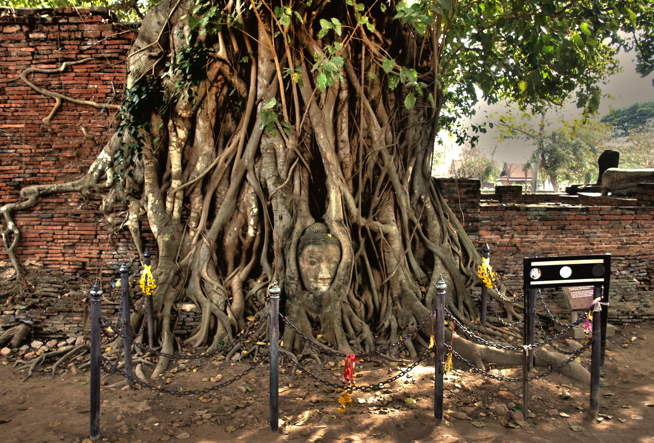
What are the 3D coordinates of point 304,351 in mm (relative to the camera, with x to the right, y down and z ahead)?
(-244, 1378, 4520)

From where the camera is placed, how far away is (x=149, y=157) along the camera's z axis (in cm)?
534

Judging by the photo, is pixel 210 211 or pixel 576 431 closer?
pixel 576 431

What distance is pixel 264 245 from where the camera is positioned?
17.2 ft

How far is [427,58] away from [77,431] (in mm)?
5818

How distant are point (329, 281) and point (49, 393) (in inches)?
116

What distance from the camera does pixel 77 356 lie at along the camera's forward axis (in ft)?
15.6

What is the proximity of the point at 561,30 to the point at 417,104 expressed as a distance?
190 centimetres

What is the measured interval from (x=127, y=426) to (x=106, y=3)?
7.18 meters

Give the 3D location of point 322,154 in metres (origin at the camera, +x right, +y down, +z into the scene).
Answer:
(-0.05, -0.81, 5.14)

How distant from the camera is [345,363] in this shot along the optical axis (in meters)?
3.53

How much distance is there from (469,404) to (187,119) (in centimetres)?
438

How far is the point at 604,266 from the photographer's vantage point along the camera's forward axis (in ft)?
12.3

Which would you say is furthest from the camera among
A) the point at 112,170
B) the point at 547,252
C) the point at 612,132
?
the point at 612,132

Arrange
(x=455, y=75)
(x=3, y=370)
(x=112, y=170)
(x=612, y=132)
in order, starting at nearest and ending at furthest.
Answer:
(x=3, y=370), (x=112, y=170), (x=455, y=75), (x=612, y=132)

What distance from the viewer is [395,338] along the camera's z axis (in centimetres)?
475

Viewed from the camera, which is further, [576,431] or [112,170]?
[112,170]

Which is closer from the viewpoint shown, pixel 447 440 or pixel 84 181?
pixel 447 440

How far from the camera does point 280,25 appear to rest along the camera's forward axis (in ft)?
16.2

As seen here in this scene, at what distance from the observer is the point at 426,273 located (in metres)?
5.70

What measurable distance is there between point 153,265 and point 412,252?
134 inches

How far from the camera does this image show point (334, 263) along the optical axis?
4887 mm

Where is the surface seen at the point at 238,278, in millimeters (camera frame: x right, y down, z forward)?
(-1076, 692, 5184)
